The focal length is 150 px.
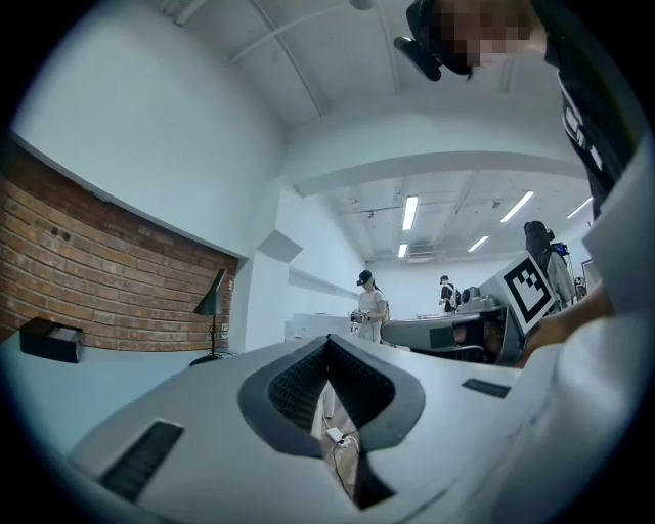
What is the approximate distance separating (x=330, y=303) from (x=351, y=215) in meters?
1.977

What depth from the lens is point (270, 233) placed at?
1022mm

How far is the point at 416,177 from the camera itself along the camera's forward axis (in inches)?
94.87

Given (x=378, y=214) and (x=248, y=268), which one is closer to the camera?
(x=248, y=268)

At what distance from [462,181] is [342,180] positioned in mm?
2945

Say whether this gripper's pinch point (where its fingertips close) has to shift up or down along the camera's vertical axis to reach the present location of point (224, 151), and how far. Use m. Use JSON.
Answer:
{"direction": "up", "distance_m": 0.791}

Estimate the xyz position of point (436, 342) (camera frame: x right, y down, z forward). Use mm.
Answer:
(107, 82, 122)

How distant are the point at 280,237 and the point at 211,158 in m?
0.723

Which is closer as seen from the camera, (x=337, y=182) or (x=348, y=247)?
(x=337, y=182)

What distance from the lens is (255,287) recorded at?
1.000m

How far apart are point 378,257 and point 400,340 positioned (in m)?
5.791

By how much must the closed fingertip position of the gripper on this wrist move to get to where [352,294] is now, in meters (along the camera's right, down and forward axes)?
(0.646, 0.879, 3.869)

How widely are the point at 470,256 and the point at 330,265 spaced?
574.5cm

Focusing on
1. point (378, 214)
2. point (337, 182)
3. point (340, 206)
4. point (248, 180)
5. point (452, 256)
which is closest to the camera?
point (248, 180)

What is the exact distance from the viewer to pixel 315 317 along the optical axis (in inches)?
56.60

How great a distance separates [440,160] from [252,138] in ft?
5.072

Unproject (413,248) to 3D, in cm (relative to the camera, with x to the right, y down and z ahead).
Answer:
(316.6, -40.1, 522.3)

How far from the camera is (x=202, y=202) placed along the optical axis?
70.4 centimetres

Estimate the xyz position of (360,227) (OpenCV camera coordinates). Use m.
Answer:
(0.856, -0.817, 3.904)

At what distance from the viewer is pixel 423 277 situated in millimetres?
5010

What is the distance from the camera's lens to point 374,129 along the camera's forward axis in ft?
3.660

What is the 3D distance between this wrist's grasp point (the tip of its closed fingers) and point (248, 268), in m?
1.072

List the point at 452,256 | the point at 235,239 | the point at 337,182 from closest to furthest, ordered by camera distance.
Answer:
1. the point at 235,239
2. the point at 337,182
3. the point at 452,256

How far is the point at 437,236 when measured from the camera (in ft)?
14.750

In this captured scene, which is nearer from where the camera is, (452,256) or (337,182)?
(337,182)

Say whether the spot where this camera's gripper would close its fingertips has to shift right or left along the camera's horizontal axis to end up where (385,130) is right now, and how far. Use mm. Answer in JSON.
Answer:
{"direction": "right", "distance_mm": 495}

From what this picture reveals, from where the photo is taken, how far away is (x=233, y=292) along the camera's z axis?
1.005m
